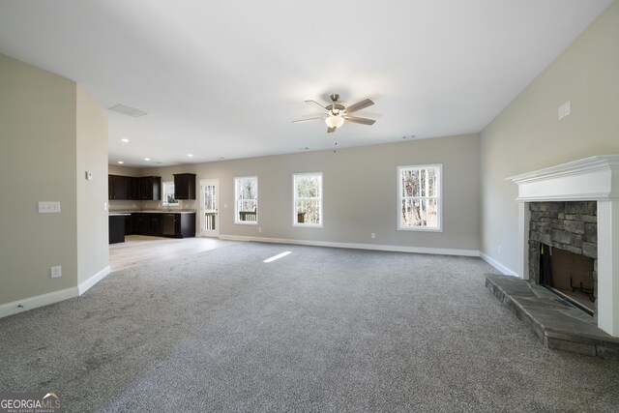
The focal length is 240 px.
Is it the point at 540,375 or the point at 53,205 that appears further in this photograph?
the point at 53,205

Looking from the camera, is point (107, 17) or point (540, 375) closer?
point (540, 375)

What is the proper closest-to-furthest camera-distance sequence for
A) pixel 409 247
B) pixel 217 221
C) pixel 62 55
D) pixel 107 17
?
pixel 107 17 → pixel 62 55 → pixel 409 247 → pixel 217 221

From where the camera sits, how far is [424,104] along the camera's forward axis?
3.71 metres

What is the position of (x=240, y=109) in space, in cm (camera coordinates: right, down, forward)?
(-111, -155, 388)

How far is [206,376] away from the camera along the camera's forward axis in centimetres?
160

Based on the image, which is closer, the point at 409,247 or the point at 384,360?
the point at 384,360

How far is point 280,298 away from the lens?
9.72 feet

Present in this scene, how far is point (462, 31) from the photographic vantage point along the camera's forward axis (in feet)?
7.04

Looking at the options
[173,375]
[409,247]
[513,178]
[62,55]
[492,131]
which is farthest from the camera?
[409,247]

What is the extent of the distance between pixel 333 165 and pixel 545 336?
5.27 metres

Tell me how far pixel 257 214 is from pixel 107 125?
424 cm

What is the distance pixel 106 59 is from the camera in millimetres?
2559

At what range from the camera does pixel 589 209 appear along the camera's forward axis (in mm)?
2123

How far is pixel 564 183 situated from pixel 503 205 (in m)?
1.80

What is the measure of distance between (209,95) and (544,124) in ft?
13.9

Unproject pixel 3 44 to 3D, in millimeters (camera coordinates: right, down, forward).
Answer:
(-2908, -1544, 2297)

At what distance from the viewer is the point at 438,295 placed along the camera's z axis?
306cm

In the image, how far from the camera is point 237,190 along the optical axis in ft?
26.4

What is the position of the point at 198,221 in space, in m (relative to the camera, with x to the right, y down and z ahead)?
(-4.00, 0.56, 8.73)

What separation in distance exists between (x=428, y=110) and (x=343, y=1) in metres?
2.69

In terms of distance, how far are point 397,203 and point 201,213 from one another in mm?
6656

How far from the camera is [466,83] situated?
10.1ft
